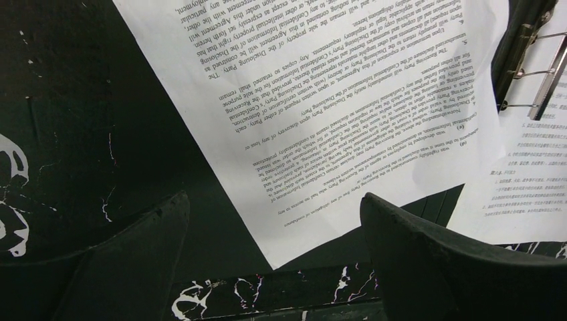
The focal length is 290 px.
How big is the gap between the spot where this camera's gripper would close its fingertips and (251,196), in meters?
0.051

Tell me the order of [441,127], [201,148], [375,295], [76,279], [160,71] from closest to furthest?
[76,279]
[160,71]
[201,148]
[441,127]
[375,295]

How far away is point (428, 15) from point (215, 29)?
132mm

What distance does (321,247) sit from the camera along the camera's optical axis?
23.6 centimetres

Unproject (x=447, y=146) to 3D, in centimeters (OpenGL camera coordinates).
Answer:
(13.3, 1.4, -22.6)

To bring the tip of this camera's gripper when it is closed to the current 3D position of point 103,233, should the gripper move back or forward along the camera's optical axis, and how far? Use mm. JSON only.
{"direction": "back", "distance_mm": 59}

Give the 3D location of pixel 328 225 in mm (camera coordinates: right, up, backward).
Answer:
(39, -49, -227)

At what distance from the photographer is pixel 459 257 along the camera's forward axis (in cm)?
6.9

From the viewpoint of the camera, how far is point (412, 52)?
0.611 feet

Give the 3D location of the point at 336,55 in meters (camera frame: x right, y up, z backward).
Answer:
(0.035, 0.065, -0.174)

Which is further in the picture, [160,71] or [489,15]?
[489,15]

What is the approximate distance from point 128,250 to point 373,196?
0.103 meters

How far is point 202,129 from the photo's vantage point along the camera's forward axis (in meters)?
0.170

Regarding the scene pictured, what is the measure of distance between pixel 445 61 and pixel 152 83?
0.615 ft

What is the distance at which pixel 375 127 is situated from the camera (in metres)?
0.203

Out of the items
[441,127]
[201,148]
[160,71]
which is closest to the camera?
[160,71]

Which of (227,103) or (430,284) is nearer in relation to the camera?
(430,284)

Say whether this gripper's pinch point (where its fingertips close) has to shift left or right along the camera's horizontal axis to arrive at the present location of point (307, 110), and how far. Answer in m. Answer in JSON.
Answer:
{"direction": "right", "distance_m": 0.021}

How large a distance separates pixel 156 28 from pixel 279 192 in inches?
4.79

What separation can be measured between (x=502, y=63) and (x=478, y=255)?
0.204 m

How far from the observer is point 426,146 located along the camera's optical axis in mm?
221

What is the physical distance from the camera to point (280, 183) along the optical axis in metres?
0.199

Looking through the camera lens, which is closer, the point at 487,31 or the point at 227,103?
the point at 227,103

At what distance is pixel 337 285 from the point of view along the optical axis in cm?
26.3

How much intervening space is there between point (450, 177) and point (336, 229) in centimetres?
10.8

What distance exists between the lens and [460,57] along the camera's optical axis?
0.641ft

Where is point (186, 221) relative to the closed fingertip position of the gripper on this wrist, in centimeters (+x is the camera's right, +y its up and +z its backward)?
(-4.5, -1.2, 0.1)
